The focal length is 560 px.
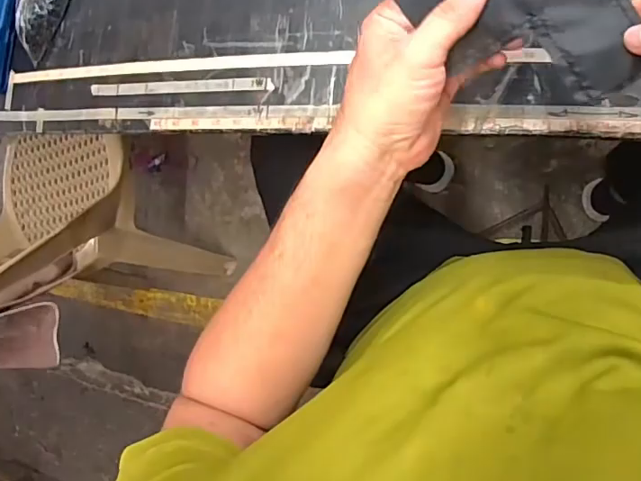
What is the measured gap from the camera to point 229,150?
1479 mm

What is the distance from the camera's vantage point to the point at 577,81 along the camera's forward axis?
29.8 centimetres

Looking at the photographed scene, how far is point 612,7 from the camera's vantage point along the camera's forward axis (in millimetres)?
274

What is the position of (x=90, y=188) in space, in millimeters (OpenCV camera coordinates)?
(-468, -86, 1045)

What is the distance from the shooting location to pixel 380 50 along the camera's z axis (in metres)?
0.31

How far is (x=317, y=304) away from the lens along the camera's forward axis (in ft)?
1.23

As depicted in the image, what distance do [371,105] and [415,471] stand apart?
0.659 ft

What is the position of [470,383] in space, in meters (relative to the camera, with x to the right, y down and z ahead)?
(0.080, 0.081, 0.294)

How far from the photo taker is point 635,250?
514mm

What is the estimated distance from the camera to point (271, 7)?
1.775 feet

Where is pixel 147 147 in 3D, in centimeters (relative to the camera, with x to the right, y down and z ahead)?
(-51.6, -25.2, 155.9)

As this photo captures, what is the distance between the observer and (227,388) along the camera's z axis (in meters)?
0.40

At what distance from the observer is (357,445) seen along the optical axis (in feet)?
0.89
